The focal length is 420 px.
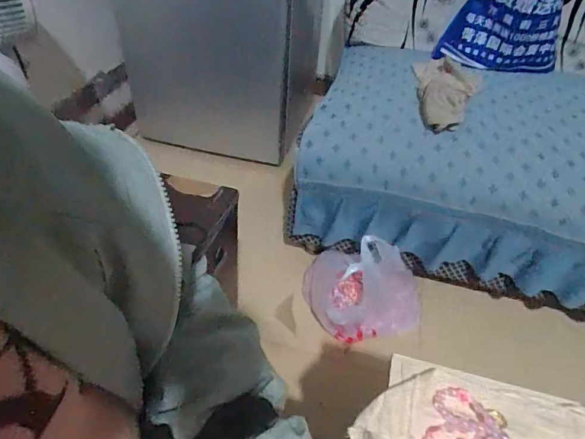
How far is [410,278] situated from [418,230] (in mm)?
202

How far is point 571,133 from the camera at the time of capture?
2.971 ft

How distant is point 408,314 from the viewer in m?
1.088

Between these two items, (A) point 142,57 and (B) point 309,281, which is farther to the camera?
(A) point 142,57

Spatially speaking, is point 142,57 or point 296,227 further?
point 142,57

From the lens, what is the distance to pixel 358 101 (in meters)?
1.008

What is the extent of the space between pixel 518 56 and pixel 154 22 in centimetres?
136.8

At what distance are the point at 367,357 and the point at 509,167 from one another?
551 mm

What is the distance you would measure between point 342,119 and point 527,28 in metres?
0.507

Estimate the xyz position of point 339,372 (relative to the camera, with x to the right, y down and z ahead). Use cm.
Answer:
(11.5, 36.5, 102.5)

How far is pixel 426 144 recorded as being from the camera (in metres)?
0.926

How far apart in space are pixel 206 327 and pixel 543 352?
3.857 ft

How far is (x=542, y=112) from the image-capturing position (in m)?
0.950

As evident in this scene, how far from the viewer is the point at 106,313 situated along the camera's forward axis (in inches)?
9.05

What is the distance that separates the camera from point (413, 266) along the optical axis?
1128 mm

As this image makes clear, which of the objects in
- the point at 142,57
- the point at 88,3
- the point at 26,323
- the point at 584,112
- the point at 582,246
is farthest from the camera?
the point at 142,57

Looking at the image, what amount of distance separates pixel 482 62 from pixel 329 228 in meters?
0.606

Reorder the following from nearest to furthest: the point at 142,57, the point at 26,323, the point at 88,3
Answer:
the point at 26,323 → the point at 88,3 → the point at 142,57

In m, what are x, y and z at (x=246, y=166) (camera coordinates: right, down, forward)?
(-0.169, -0.200, 1.576)

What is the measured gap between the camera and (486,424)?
42.2 cm

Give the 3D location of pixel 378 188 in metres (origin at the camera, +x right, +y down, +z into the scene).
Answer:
(0.191, -0.069, 0.922)

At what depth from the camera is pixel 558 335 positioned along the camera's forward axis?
114.8cm
